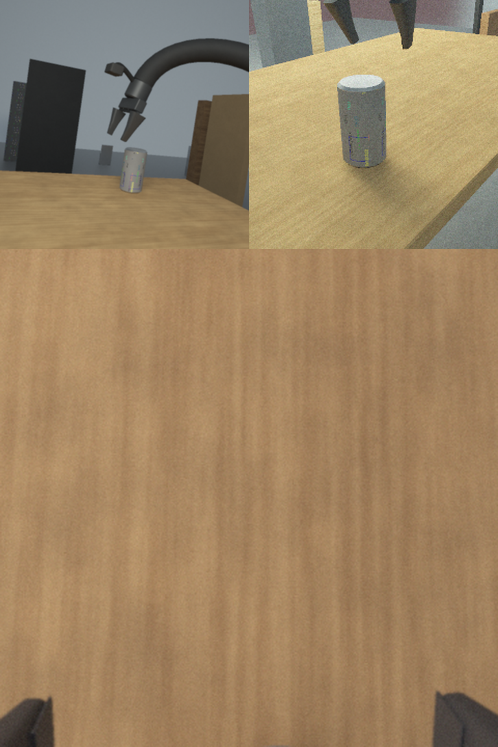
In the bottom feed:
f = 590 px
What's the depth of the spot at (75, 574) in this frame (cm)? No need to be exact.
~30 centimetres
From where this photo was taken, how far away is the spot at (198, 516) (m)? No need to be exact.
~0.31 metres
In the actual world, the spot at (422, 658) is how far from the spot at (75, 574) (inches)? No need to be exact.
~7 inches
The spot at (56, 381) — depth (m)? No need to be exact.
~0.31 metres
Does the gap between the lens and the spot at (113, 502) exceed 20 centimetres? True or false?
true
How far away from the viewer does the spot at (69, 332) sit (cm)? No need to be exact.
~31 centimetres
